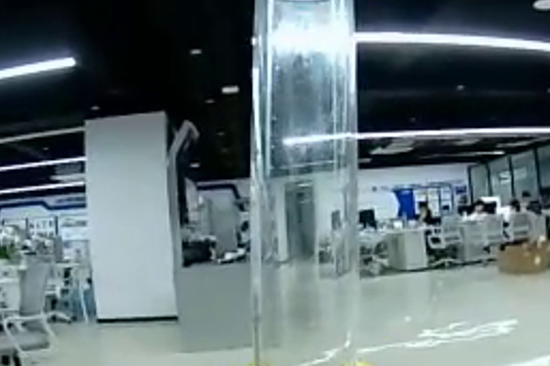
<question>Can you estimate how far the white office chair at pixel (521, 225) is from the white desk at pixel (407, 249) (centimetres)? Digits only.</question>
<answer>162.1</answer>
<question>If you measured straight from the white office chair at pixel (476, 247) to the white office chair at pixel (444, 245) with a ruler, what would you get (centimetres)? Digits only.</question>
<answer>45.1</answer>
